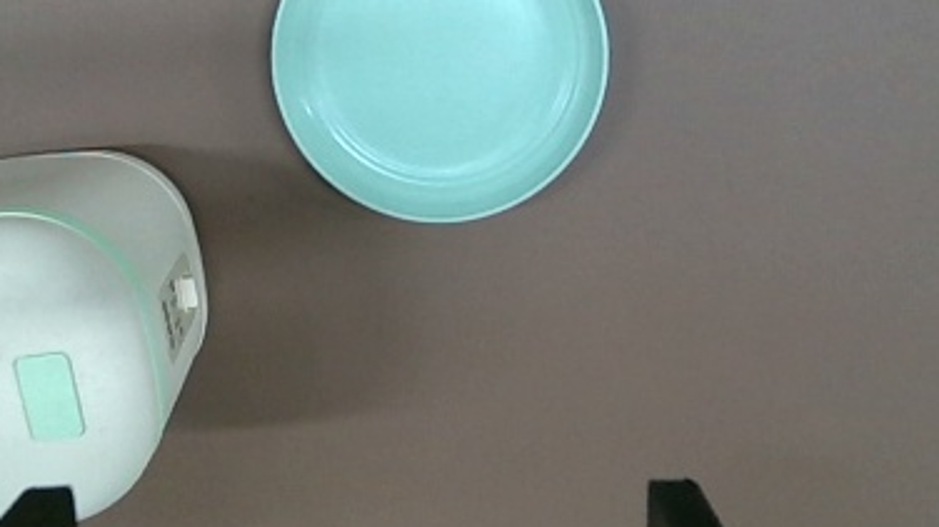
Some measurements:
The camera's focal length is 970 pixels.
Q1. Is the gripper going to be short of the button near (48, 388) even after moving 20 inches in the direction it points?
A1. no

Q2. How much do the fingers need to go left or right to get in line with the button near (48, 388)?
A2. 0.172 metres to the left

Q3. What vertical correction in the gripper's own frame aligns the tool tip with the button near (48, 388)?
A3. 0.099 metres down

